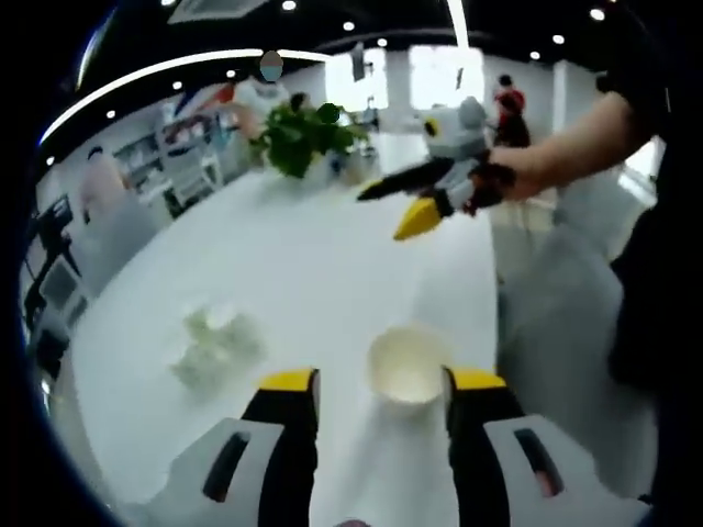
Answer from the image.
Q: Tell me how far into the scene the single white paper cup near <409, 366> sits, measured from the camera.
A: 7.3in
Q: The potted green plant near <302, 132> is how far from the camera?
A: 22.8in
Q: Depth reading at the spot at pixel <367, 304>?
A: 13.9in
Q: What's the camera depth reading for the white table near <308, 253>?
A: 18.4in
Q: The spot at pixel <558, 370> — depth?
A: 7.1in
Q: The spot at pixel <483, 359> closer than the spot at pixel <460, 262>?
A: yes
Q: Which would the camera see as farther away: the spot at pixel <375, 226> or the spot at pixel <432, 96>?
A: the spot at pixel <432, 96>
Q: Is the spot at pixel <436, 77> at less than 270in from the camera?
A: yes
